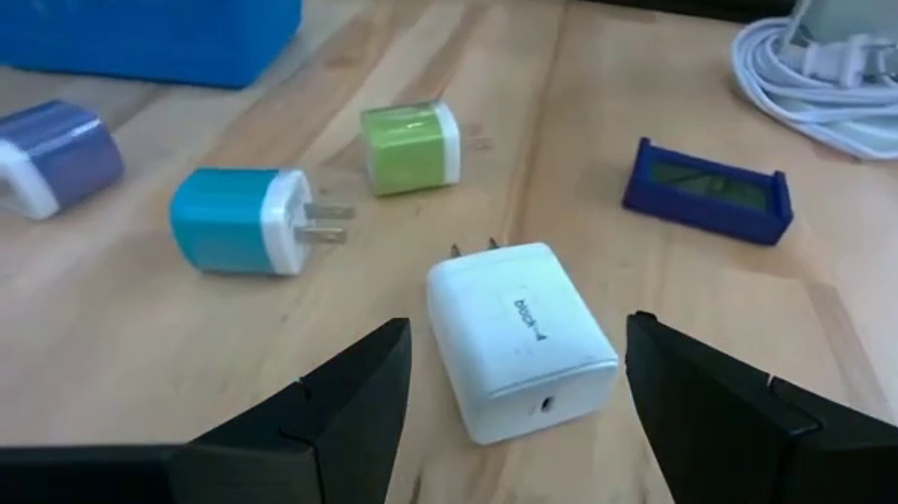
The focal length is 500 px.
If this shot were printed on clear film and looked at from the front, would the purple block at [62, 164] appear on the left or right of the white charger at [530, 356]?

left

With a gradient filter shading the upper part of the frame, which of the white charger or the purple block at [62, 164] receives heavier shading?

the purple block

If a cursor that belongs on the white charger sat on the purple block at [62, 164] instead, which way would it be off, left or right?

left

